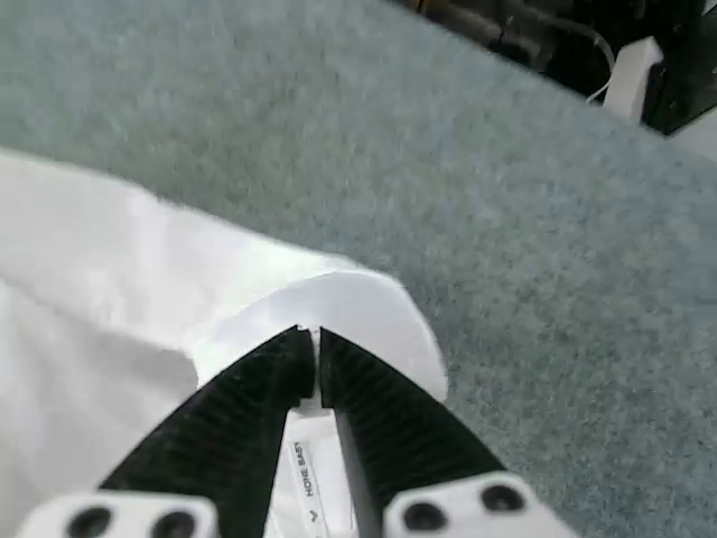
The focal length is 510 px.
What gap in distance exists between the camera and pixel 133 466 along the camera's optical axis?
0.085 metres

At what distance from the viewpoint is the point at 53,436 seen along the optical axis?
266 mm

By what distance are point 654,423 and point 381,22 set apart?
294mm

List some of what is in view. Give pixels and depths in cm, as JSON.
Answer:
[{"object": "white shirt", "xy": [136, 291], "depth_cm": 27.2}]

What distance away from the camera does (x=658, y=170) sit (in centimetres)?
32.6

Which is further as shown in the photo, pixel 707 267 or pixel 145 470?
pixel 707 267

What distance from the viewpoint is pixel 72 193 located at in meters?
0.302

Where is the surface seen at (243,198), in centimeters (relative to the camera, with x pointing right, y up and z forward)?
(-6.4, 3.8, 30.1)

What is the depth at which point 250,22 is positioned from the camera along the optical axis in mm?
328

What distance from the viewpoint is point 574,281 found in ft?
0.995

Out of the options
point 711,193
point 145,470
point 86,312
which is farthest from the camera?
point 711,193

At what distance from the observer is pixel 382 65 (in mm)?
328

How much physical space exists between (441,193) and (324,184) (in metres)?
0.072

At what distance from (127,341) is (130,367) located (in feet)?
0.045

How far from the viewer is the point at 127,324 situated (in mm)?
269

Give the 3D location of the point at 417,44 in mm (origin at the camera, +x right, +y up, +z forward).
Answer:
(43, 142, 333)

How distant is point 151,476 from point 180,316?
0.194 meters
